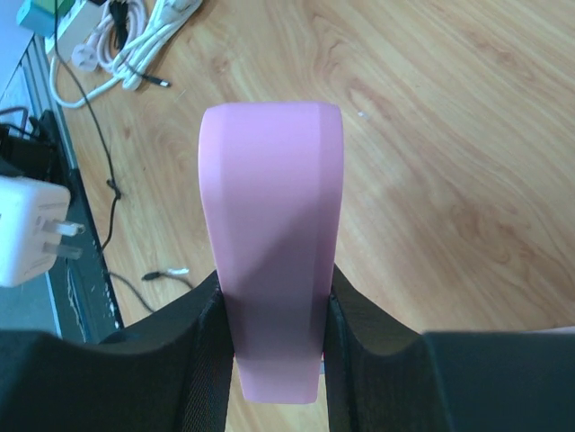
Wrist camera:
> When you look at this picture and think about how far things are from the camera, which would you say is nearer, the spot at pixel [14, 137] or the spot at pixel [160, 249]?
the spot at pixel [160, 249]
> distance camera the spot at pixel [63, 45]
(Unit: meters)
0.596 m
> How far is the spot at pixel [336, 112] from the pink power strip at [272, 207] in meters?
0.025 m
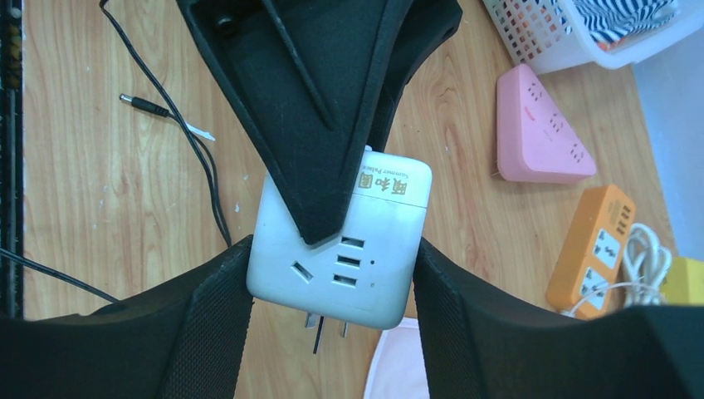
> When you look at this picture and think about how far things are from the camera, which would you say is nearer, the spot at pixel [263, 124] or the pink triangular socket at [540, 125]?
the spot at pixel [263, 124]
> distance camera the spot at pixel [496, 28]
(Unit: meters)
0.429 m
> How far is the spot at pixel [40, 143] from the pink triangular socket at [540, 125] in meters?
0.438 m
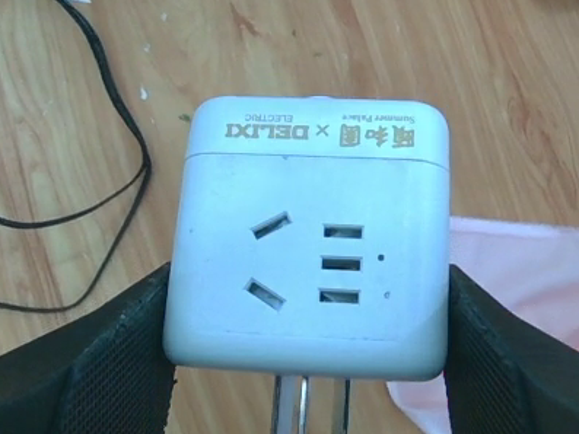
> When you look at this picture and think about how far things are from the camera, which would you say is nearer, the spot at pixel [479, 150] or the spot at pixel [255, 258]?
the spot at pixel [255, 258]
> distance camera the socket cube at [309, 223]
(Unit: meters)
0.122 m
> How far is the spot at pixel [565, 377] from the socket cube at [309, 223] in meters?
0.056 m
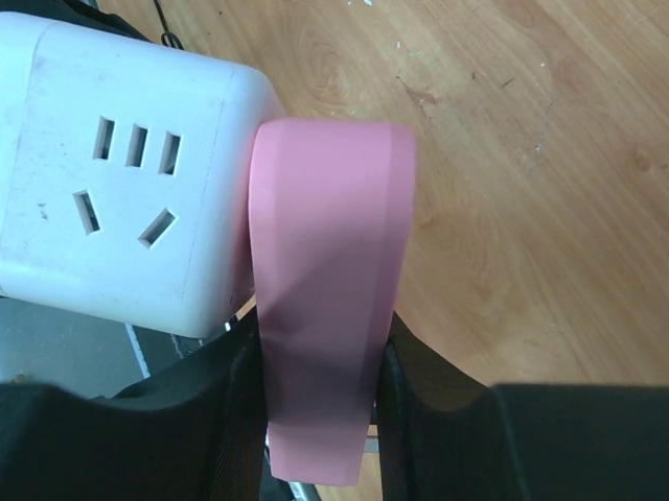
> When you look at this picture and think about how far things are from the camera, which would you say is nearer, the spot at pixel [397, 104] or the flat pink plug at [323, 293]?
the flat pink plug at [323, 293]
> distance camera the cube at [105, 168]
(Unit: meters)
0.085 m
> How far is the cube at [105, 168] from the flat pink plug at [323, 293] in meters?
0.048 m
